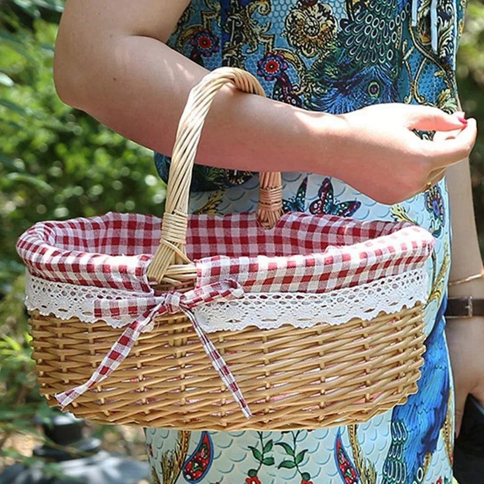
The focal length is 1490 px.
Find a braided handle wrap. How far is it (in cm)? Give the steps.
Location: (186, 167)
Endpoints: (160, 279), (231, 67)
Span in pixels = sqrt((231 - 160)^2 + (279 - 67)^2) = 224 px
Actual span: about 19.2 cm
Depth = focal length * actual span / span in pixels = 1490 * 19.2 / 224 = 127.7 cm
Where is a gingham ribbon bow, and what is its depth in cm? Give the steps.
Location: (146, 317)
Endpoints: (55, 395), (241, 296)
Span in pixels = sqrt((241 - 55)^2 + (395 - 296)^2) = 211 px
Actual span: about 18.0 cm
Depth = focal length * actual span / span in pixels = 1490 * 18.0 / 211 = 127.1 cm
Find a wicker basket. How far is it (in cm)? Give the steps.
Location: (251, 352)
Endpoints: (30, 313), (417, 373)
Span in pixels = sqrt((417 - 30)^2 + (373 - 313)^2) = 392 px
Actual span: about 34.2 cm
Depth = focal length * actual span / span in pixels = 1490 * 34.2 / 392 = 130.0 cm
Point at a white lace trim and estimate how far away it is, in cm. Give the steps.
Location: (243, 307)
Endpoints: (25, 304), (425, 300)
Span in pixels = sqrt((425 - 25)^2 + (304 - 300)^2) = 400 px
Actual span: about 34.8 cm
Depth = focal length * actual span / span in pixels = 1490 * 34.8 / 400 = 129.6 cm
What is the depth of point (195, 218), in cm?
152.2
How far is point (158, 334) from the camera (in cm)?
127.9
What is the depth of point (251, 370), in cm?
128.2
